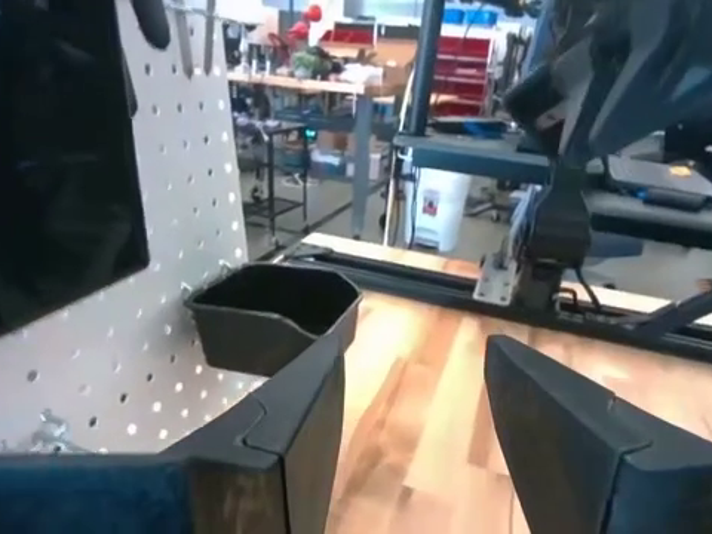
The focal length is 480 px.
[INFO] point <295, 214> depth estimate: 364.1 cm
[INFO] point <223, 310> distance to camera: 33.5 cm
[INFO] lens-to-point <600, 95> distance: 23.0 cm
